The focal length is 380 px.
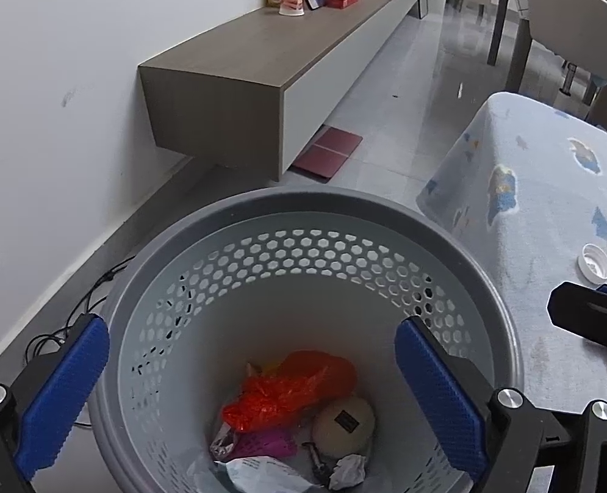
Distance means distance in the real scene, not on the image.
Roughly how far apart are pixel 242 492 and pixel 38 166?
1.868 feet

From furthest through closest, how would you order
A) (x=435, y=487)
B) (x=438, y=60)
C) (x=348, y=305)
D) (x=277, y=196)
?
(x=438, y=60) → (x=348, y=305) → (x=277, y=196) → (x=435, y=487)

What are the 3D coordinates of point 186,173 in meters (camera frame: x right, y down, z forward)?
(-0.300, -0.187, 0.919)

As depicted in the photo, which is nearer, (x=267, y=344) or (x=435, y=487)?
(x=435, y=487)

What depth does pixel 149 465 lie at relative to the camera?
16.9 centimetres

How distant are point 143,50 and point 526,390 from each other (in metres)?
0.793

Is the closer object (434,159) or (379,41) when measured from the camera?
(434,159)

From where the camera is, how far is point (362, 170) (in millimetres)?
1064

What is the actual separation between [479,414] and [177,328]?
25.6cm

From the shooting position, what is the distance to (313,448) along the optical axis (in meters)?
0.379

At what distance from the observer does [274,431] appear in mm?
362

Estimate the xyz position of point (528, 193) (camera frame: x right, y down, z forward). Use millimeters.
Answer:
(238, -49, 340)

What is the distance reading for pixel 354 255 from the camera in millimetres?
317

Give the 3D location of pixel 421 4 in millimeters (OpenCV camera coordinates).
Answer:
(1061, -1964, 2543)

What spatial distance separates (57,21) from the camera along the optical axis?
41.7cm

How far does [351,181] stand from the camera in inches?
40.30

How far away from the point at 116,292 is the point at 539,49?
3.848 m

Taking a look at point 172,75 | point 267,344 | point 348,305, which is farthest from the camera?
point 172,75

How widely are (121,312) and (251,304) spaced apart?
0.494 ft

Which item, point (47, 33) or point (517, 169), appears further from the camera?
point (47, 33)

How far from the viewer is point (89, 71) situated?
0.527 meters

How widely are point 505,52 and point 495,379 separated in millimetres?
2862

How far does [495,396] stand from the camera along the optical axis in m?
0.075
